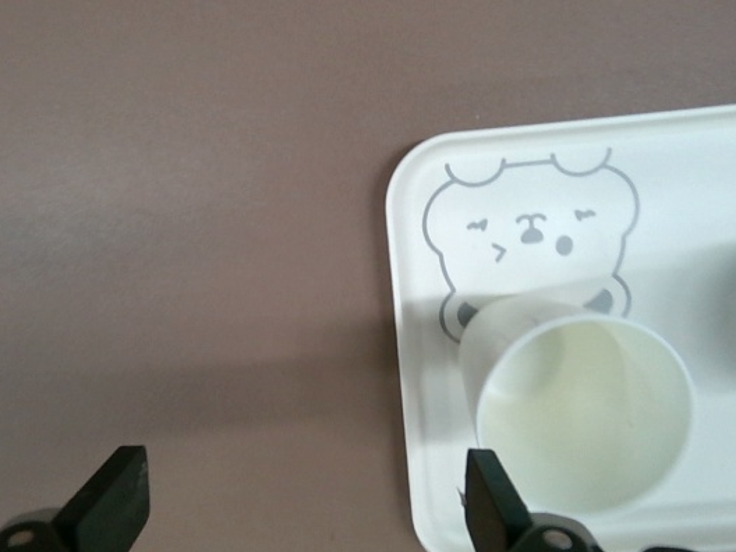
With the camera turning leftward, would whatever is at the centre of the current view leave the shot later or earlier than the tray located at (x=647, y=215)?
Later
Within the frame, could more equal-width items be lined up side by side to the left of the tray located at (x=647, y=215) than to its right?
Yes
